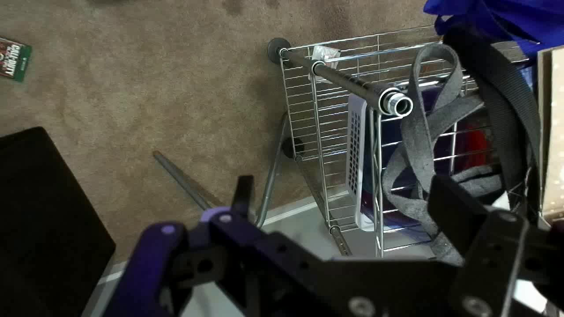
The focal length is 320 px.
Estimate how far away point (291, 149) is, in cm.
126.3
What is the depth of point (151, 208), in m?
1.416
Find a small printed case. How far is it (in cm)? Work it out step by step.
Pixel: (15, 60)
Opposite edges: (6, 77), (17, 42)
Span in pixels = sqrt((17 - 6)^2 + (77 - 42)^2) = 37 px
True span: about 13.1 cm
Depth = focal length * true span / span in pixels = 320 * 13.1 / 37 = 113.3 cm
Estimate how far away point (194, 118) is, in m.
1.299
